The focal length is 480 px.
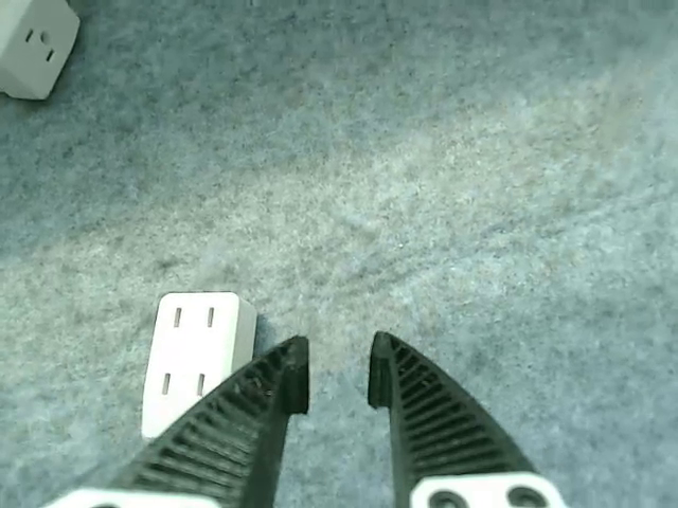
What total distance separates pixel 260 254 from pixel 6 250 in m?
0.107

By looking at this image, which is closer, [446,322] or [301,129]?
[446,322]

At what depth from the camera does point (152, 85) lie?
22.4 centimetres

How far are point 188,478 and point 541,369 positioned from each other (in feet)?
0.426

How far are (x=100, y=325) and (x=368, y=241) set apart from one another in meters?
0.108

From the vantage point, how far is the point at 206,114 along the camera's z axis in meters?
0.216

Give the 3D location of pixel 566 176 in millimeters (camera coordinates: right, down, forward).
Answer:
(87, -32, 193)

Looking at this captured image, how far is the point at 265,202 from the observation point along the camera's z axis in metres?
0.197

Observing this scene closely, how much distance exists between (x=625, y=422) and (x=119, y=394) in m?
0.177

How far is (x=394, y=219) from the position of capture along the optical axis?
0.191 meters

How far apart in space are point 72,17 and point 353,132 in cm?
14.9

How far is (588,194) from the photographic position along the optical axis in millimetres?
190

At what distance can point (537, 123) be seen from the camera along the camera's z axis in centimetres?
20.2

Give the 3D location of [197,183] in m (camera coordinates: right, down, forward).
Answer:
(-0.065, -0.030, 0.203)

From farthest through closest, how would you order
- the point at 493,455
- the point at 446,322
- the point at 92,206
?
1. the point at 92,206
2. the point at 446,322
3. the point at 493,455

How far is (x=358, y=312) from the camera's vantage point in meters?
0.179

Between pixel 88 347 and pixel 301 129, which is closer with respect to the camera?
pixel 88 347

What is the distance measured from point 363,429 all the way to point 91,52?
21.7cm

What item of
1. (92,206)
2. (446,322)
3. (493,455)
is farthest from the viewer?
(92,206)

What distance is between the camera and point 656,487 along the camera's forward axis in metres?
0.154

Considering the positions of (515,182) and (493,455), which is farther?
(515,182)

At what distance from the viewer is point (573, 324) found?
0.568 feet

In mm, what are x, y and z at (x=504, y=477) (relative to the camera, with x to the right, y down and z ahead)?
(25, 36, 78)
